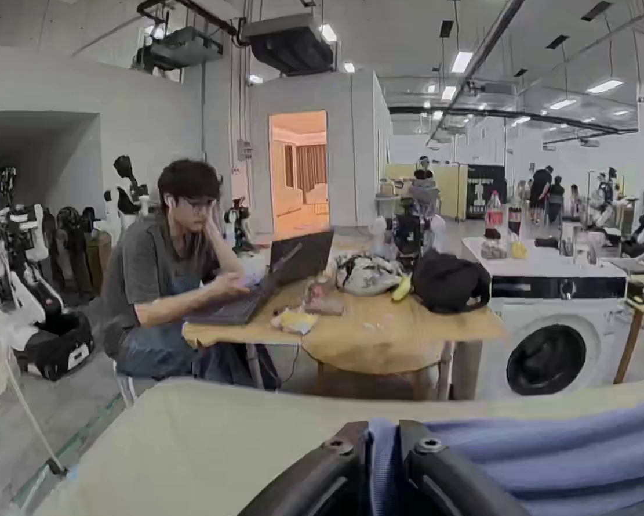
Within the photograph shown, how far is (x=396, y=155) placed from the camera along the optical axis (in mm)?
6811

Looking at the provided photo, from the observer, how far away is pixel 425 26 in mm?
5518

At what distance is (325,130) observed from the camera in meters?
5.584

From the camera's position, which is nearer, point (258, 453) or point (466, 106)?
point (258, 453)

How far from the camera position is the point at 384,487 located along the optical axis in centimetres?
8.2

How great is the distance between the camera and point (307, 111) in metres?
5.535

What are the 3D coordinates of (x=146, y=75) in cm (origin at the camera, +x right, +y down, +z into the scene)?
(-279.9, -280.7, 424.3)

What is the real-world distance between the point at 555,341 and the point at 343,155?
200.45 inches

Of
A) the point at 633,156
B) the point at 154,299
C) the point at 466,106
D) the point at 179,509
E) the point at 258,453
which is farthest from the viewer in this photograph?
the point at 466,106

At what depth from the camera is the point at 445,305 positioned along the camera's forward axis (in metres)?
0.975

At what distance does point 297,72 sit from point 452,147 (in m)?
3.647

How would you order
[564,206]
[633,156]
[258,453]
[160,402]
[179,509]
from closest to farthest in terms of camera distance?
[179,509]
[258,453]
[160,402]
[633,156]
[564,206]

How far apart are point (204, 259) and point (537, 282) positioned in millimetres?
1206

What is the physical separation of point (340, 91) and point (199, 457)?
5.840m

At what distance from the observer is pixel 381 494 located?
81mm

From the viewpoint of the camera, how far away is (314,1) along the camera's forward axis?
4985 mm

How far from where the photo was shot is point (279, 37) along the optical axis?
408.9cm

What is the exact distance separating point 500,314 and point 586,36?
25.481 feet

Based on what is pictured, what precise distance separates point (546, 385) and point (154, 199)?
5094mm

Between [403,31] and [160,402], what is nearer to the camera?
[160,402]

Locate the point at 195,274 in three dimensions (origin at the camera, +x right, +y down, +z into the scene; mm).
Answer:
(-471, 57, 1180)

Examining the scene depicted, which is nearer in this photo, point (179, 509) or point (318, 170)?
point (179, 509)

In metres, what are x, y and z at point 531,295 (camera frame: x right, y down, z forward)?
(0.704, 0.120, 0.958)
